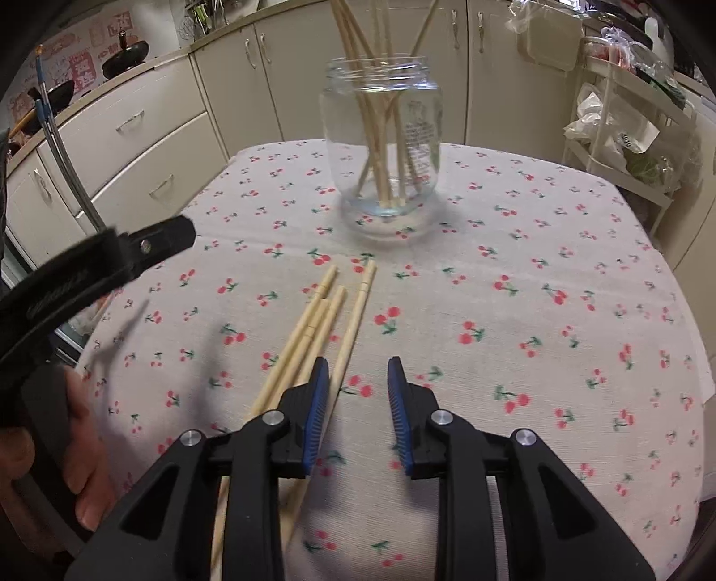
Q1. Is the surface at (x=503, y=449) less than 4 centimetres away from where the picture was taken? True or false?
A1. false

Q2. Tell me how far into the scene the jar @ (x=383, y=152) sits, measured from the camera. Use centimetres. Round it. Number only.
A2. 16

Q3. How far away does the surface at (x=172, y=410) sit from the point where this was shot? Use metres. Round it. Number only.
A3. 0.12

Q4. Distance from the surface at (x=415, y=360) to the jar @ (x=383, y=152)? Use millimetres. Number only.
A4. 128

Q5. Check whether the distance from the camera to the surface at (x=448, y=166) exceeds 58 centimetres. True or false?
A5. false

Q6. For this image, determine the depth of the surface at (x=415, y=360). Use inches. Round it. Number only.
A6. 5

